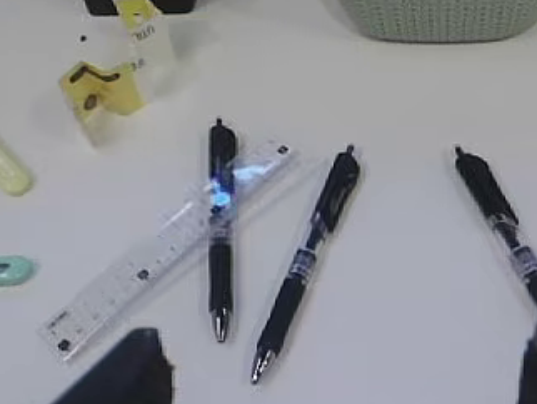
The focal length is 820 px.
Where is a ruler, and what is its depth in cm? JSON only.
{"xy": [149, 259], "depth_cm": 43.0}
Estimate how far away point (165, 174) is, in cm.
47.3
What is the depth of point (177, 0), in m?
0.555
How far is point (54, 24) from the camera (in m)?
0.569
